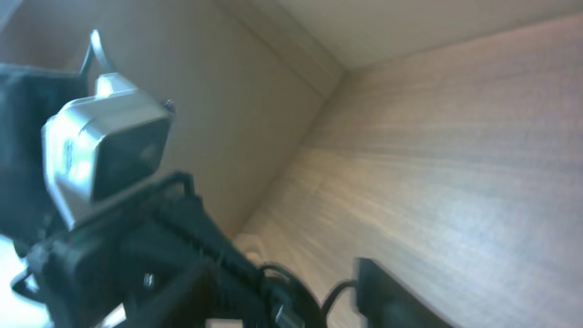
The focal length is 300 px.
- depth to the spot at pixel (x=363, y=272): 0.09 m
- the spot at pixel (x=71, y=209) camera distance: 0.14 m
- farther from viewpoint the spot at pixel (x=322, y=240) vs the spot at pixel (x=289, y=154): the spot at pixel (x=289, y=154)
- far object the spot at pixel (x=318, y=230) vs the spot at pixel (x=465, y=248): the spot at pixel (x=318, y=230)
